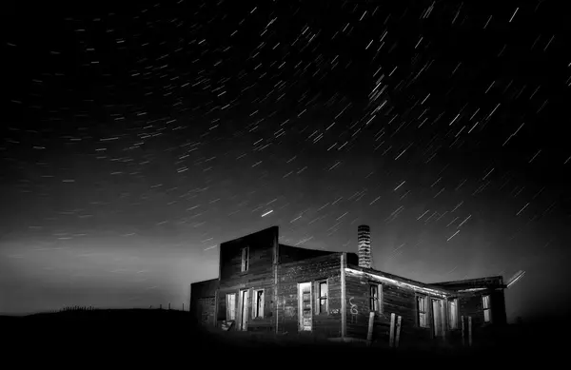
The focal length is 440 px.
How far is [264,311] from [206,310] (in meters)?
8.33

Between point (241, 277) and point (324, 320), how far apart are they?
746 centimetres

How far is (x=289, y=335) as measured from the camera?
20672mm

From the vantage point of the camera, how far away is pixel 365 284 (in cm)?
2011

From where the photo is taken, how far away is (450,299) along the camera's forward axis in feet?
88.5

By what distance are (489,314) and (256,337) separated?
15574 mm

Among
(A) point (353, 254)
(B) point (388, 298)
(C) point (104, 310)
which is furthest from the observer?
(C) point (104, 310)

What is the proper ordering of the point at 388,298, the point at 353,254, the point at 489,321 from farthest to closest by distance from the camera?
the point at 353,254
the point at 489,321
the point at 388,298

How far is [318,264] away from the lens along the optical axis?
802 inches

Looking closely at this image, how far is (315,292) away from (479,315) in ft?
41.5

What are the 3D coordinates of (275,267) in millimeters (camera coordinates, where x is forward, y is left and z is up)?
(22891, 524, -4346)

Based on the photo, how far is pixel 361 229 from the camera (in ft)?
83.0

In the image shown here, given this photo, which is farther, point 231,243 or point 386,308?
point 231,243

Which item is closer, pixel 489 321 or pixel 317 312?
pixel 317 312

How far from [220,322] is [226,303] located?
3.85 ft

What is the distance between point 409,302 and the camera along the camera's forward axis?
906 inches

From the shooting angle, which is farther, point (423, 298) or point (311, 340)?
point (423, 298)

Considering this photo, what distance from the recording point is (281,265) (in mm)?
22672

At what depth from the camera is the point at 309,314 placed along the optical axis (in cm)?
2184

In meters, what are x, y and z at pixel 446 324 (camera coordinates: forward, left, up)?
(25.28, -9.35, -8.11)

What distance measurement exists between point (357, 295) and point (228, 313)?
9707 mm

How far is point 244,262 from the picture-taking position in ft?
84.5

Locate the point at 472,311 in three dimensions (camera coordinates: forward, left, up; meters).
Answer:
(26.89, -11.53, -7.80)
